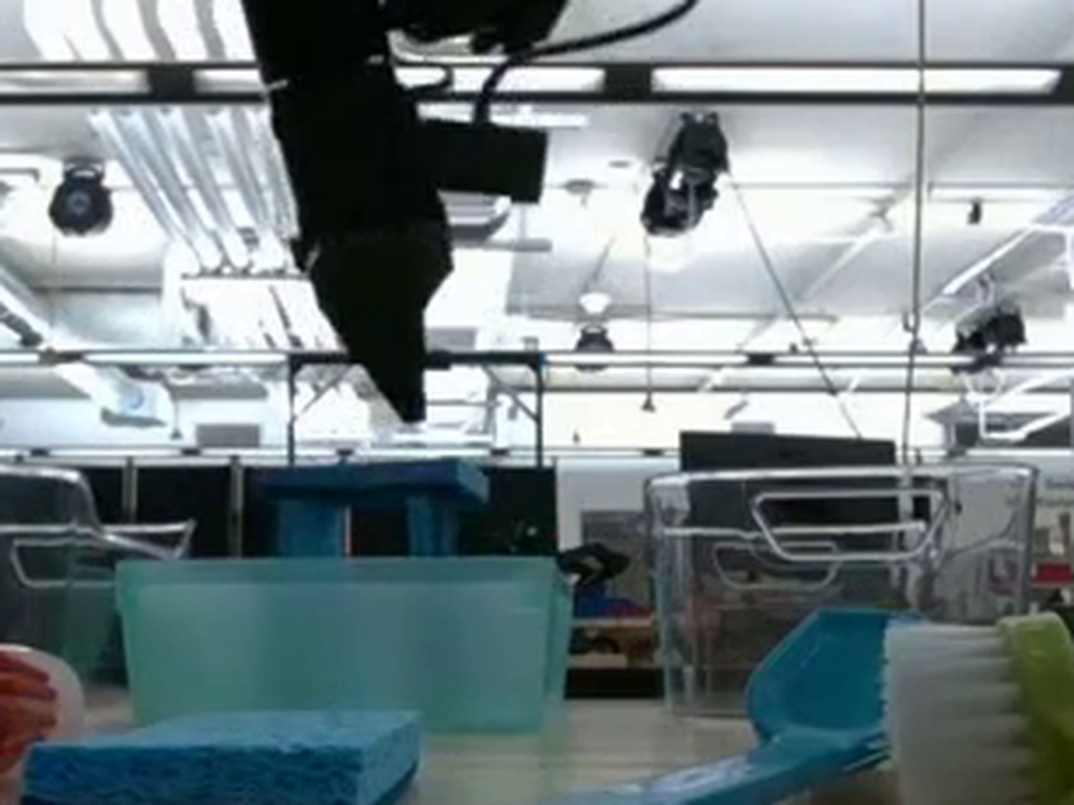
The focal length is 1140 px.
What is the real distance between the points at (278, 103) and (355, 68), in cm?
3.6
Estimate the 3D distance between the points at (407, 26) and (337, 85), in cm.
6.1
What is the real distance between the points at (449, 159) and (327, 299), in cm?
9.7
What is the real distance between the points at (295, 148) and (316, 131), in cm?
1.3
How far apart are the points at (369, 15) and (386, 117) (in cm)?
3.9
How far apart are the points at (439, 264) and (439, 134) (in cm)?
8.3
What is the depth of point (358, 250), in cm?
42.0
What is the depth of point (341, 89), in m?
0.46
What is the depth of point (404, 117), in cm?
47.0
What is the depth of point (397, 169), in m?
0.48
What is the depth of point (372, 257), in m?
0.42
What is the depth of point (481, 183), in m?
0.48
